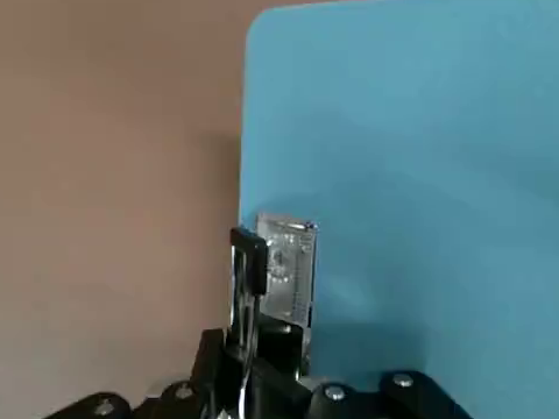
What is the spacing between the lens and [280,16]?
0.145 meters

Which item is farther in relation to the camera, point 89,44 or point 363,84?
point 89,44

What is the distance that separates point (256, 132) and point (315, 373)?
0.267 feet

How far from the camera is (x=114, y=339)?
0.227m

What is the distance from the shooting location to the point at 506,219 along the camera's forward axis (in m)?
0.142

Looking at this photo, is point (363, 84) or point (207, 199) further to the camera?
point (207, 199)

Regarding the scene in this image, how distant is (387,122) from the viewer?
0.472 ft

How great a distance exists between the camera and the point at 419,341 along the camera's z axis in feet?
0.481

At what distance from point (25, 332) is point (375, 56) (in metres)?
0.220

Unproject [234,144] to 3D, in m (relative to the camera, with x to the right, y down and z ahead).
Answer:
(-0.021, -0.030, 0.207)

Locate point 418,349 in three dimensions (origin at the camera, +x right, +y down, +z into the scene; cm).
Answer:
(4.4, 4.4, 14.6)

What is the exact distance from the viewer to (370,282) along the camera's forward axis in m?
0.148

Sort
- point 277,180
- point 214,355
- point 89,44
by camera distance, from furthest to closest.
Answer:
point 89,44 > point 277,180 > point 214,355

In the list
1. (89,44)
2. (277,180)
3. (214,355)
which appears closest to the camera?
(214,355)

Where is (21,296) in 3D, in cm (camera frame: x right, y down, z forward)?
(-13.5, 4.5, 22.9)

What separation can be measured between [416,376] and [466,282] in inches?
1.31

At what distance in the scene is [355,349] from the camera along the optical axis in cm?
14.8

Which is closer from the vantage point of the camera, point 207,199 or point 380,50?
point 380,50

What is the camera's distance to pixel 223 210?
8.31 inches

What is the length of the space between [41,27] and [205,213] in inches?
4.64

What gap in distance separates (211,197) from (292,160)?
72mm

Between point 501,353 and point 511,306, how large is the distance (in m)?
0.015

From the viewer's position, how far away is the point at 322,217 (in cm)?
15.0
